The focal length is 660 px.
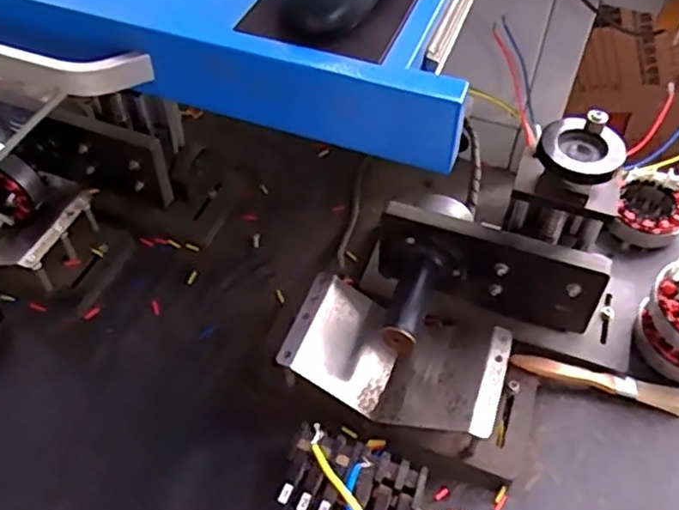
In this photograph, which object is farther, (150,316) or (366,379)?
(150,316)

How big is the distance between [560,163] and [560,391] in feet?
0.751

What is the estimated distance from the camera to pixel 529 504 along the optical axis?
54.9cm

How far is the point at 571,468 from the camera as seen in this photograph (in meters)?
0.568

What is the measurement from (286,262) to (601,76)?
0.971m

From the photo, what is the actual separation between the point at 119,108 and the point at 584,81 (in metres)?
1.059

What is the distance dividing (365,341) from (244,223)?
212 millimetres

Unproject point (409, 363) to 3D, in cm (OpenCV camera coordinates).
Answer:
(6.1, 9.4, 59.3)

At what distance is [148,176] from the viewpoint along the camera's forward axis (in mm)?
664

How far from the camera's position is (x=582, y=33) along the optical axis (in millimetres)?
625

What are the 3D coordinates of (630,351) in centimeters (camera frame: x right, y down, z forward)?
(26.9, 8.8, 62.3)

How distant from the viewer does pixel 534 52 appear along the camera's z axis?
0.649 meters

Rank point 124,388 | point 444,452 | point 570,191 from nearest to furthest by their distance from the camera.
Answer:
point 570,191 < point 444,452 < point 124,388

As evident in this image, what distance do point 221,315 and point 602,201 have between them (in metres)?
0.366

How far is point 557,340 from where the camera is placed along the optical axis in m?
0.618

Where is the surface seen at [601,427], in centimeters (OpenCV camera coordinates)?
(22.8, 14.8, 59.1)

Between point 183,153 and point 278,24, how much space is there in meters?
0.394

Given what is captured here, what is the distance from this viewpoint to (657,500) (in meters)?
0.551

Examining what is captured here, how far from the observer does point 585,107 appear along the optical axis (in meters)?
1.414

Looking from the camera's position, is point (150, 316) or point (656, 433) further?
point (150, 316)

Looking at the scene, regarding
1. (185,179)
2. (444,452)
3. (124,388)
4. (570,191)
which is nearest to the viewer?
(570,191)

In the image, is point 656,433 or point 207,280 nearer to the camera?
point 656,433

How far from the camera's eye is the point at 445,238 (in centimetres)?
57.5
